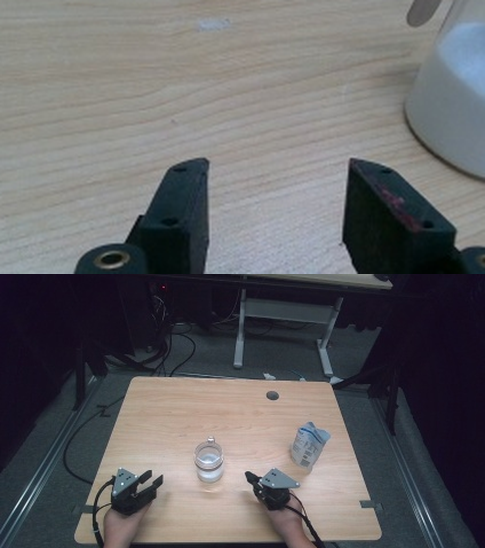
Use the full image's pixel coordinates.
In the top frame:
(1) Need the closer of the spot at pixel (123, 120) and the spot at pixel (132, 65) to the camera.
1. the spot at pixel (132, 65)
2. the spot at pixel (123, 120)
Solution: 2. the spot at pixel (123, 120)
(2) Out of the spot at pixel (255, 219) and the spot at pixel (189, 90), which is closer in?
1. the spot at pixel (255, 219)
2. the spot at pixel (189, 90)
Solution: 1. the spot at pixel (255, 219)
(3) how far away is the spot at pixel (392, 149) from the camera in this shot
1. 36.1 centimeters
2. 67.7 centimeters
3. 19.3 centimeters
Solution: 3. 19.3 centimeters
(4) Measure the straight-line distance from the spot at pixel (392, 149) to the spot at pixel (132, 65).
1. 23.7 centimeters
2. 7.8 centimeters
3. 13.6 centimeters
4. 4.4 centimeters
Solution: 3. 13.6 centimeters
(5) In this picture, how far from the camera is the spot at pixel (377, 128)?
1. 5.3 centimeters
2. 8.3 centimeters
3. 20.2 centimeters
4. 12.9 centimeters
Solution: 3. 20.2 centimeters
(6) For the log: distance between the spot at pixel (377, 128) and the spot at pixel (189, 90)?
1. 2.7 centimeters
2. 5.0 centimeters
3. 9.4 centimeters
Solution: 3. 9.4 centimeters
